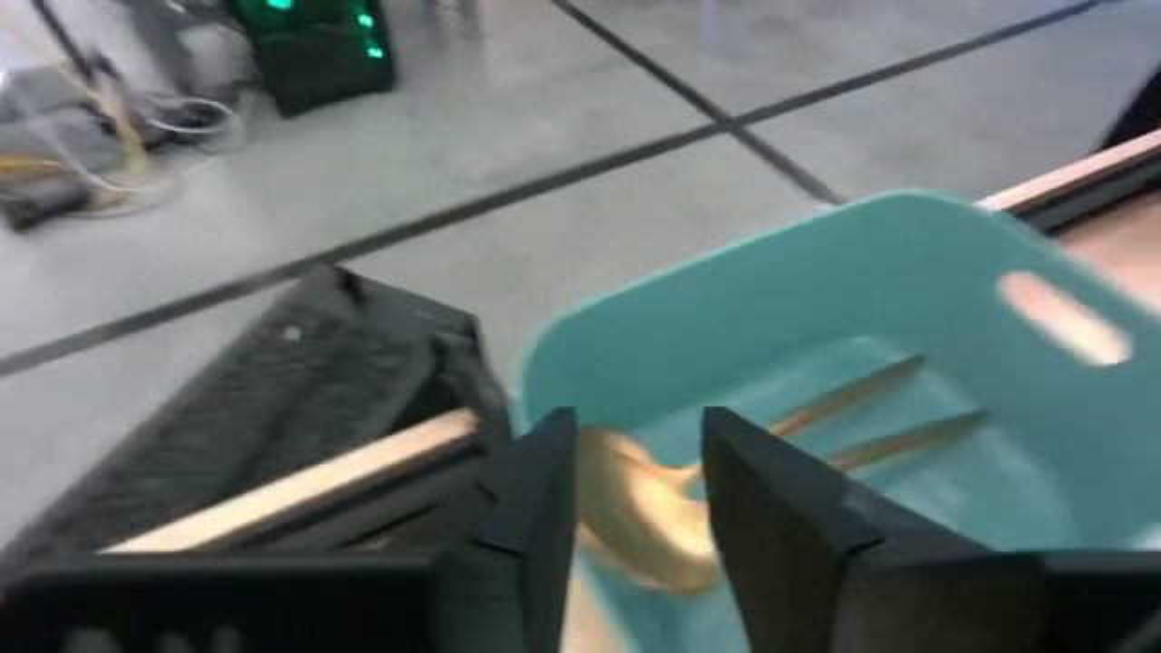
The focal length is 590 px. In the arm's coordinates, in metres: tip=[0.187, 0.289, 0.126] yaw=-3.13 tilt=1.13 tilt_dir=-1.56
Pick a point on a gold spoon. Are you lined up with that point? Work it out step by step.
Gold spoon: at (639, 517)
Spot straight below the gripper: (633, 535)
Gap right in the picture ≈ 0.002 m
Gap up in the picture ≈ 0.003 m
Picture right, in the arm's axes = (cos(yaw), sin(yaw)) = (cos(-3.13), sin(-3.13)) = (-1.000, -0.012)
Picture up, in the arm's axes = (-sin(yaw), cos(yaw)) = (0.012, -1.000)
Move = gap right * picture right + gap up * picture up = 0.002 * (-1.000, -0.012) + 0.003 * (0.012, -1.000) = (-0.002, -0.003) m
New position = tip + move = (0.187, 0.289) + (-0.002, -0.003) = (0.185, 0.286) m
Length of the move = sqrt((-0.002)^2 + (-0.003)^2) = 0.004 m
Lined up (within 0.02 m)? 0.004 < 0.02, so yes
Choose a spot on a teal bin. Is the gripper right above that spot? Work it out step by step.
Teal bin: at (871, 311)
Spot straight below the gripper: (633, 535)
Gap right in the picture ≈ 0.123 m
Gap up in the picture ≈ 0.138 m
Picture right, in the arm's axes = (cos(yaw), sin(yaw)) = (cos(-3.13), sin(-3.13)) = (-1.000, -0.012)
Picture up, in the arm's axes = (-sin(yaw), cos(yaw)) = (0.012, -1.000)
Move = gap right * picture right + gap up * picture up = 0.123 * (-1.000, -0.012) + 0.138 * (0.012, -1.000) = (-0.121, -0.139) m
New position = tip + move = (0.187, 0.289) + (-0.121, -0.139) = (0.066, 0.150) m
Length of the move = sqrt((-0.121)^2 + (-0.139)^2) = 0.184 m
Lined up (within 0.02 m)? 0.184 >= 0.02, so no
